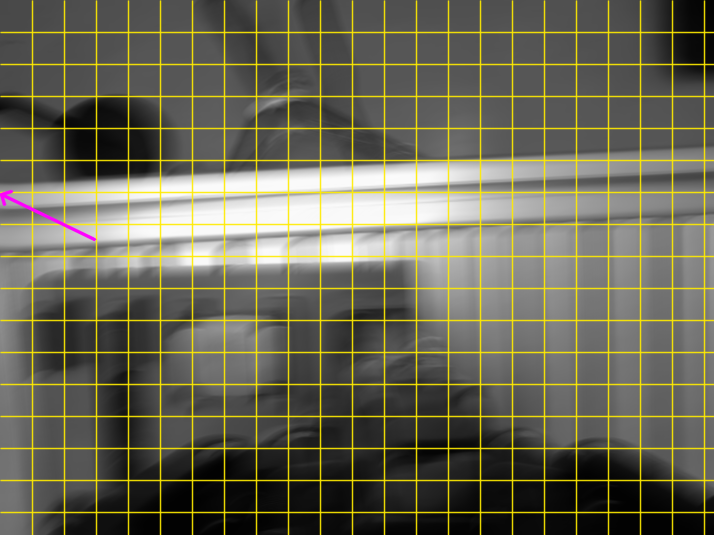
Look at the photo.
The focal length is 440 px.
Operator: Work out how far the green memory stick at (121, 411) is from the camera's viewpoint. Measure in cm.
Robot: Around 22.0 centimeters
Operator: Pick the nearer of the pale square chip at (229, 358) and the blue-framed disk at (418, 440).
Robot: The blue-framed disk
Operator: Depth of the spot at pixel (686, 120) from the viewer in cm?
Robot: Around 105.6 centimeters
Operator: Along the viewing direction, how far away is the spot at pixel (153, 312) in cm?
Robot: Around 23.1 centimeters
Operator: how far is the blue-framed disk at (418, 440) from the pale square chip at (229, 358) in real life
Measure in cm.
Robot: Around 14.4 centimeters
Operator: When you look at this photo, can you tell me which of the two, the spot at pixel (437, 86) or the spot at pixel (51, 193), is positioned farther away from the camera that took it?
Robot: The spot at pixel (437, 86)
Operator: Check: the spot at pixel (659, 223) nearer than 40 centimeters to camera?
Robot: Yes
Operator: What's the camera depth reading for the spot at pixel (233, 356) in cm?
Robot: Around 22.3 centimeters
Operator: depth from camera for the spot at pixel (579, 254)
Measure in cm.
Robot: Around 24.7 centimeters
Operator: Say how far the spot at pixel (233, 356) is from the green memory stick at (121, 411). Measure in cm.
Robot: Around 6.3 centimeters
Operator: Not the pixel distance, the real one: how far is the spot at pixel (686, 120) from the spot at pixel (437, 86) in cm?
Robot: Around 60.9 centimeters
